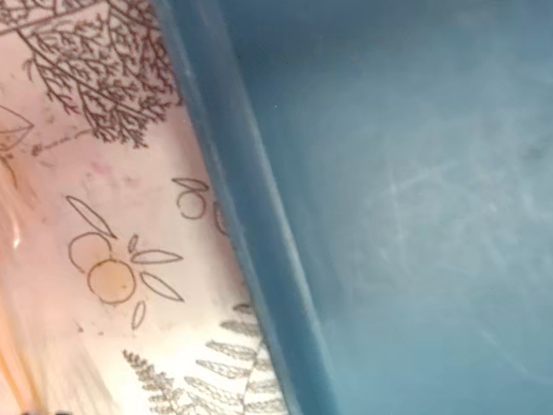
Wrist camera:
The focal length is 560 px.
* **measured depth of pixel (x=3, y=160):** 106 mm
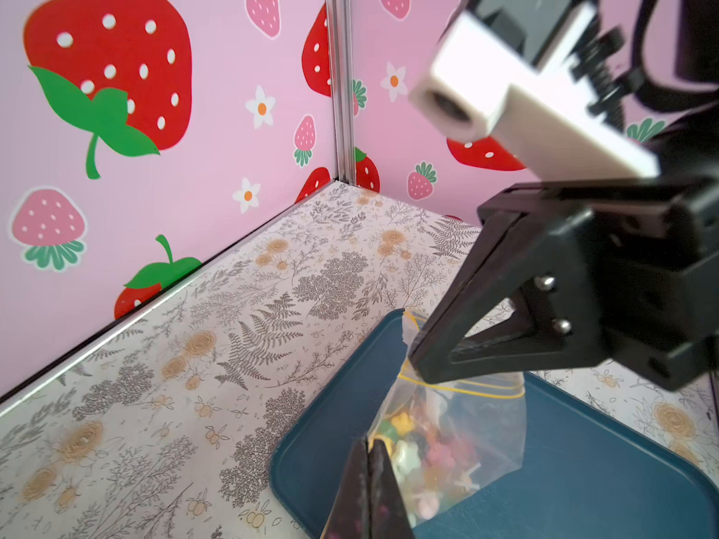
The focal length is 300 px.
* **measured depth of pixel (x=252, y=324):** 440 mm
